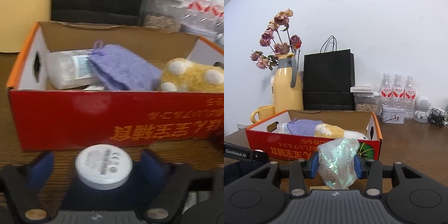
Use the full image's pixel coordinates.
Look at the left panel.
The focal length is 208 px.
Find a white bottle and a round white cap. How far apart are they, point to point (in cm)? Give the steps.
White bottle: at (65, 70), depth ≈ 25.5 cm
Round white cap: at (103, 166), depth ≈ 14.4 cm
Offset across the image ≈ 9.6 cm
Depth offset = 25.5 − 14.4 = 11.1 cm
Straight-line distance = √(offset across the image² + depth offset²) = √(9.6² + 11.1²) = 14.7 cm
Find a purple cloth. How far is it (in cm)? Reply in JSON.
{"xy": [124, 70], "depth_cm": 27.0}
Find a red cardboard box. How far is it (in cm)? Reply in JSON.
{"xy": [126, 112], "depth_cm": 17.4}
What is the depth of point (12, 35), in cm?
35.9
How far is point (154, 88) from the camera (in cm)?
30.2
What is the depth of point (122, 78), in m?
0.255
